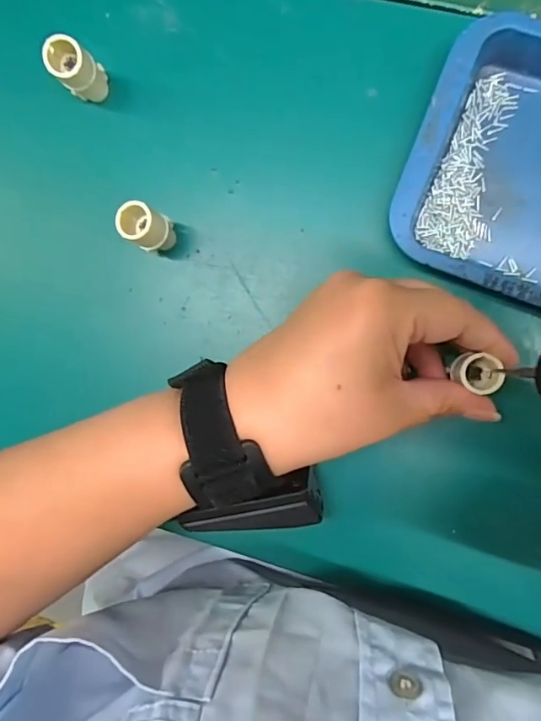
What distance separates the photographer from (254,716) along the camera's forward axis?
16.1cm

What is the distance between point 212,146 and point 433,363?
16.7cm

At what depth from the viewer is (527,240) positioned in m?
0.256

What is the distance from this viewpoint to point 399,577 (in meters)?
0.284

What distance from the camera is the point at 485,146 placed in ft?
0.836

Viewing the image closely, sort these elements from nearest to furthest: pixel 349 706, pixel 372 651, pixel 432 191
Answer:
pixel 349 706 < pixel 372 651 < pixel 432 191

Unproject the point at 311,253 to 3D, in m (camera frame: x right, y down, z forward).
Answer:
(0.022, -0.058, 0.272)

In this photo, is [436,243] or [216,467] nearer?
[216,467]

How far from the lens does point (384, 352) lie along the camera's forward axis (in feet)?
0.660

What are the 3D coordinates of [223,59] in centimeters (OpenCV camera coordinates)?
(-2.5, -16.2, 27.2)

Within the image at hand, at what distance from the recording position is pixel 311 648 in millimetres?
190

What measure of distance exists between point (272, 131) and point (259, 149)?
0.039 ft

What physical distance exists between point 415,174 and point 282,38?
10.6 centimetres

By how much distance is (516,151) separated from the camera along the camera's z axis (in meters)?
0.254

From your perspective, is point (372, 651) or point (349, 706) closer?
point (349, 706)

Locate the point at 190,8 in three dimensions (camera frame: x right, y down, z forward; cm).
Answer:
(-4.3, -18.9, 27.1)

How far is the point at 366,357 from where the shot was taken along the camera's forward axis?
199 mm

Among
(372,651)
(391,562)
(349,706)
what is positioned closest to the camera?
(349,706)

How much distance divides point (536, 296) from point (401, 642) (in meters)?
0.164

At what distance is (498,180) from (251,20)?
0.155 m

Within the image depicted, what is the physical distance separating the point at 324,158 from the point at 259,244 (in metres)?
0.057

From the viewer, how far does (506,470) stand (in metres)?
0.272

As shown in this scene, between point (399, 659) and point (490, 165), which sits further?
point (490, 165)
